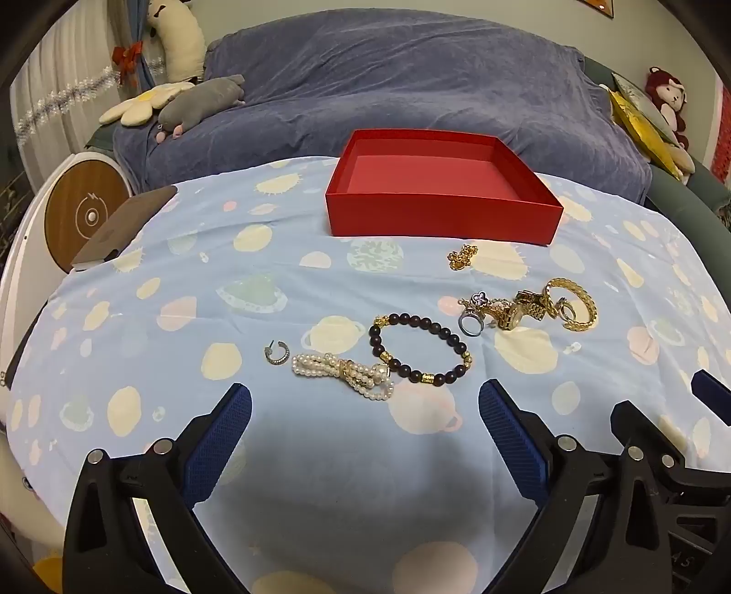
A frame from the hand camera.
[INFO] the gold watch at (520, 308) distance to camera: 20.0 centimeters
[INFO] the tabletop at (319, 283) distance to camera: 23.6 centimeters
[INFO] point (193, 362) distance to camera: 18.8 centimeters
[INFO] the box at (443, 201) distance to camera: 23.8 centimeters
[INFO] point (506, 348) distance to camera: 18.9 centimeters
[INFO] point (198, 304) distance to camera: 22.6 centimeters
